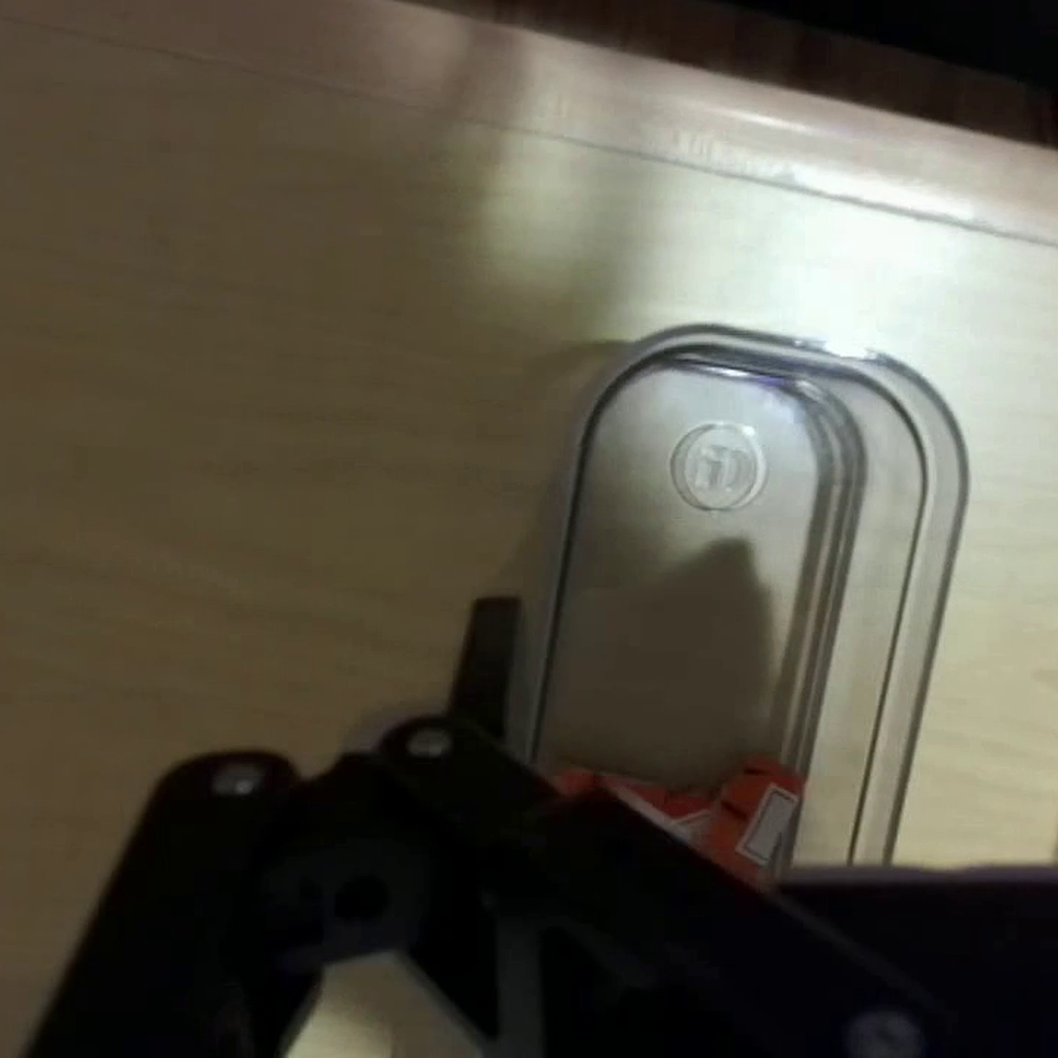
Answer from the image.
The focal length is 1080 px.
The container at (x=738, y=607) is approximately 10.0 centimetres in width.
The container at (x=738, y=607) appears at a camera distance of 26.8 centimetres.
